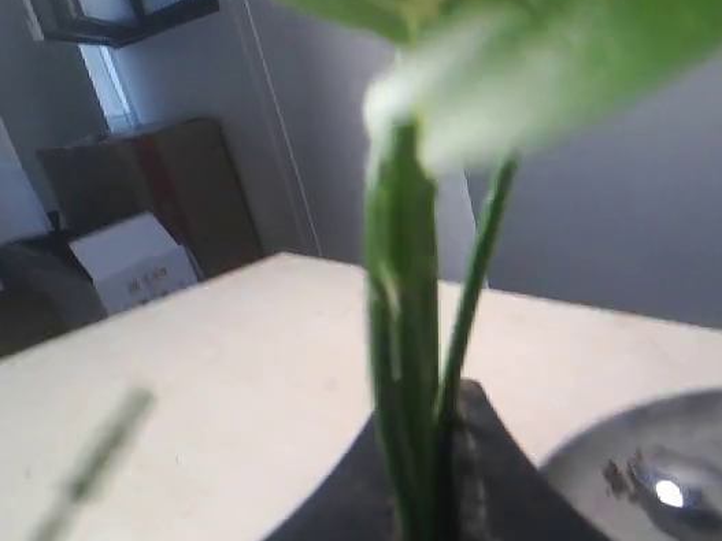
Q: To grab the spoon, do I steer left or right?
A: right
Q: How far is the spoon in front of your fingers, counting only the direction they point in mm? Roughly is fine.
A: around 149 mm
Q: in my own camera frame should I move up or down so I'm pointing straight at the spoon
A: down
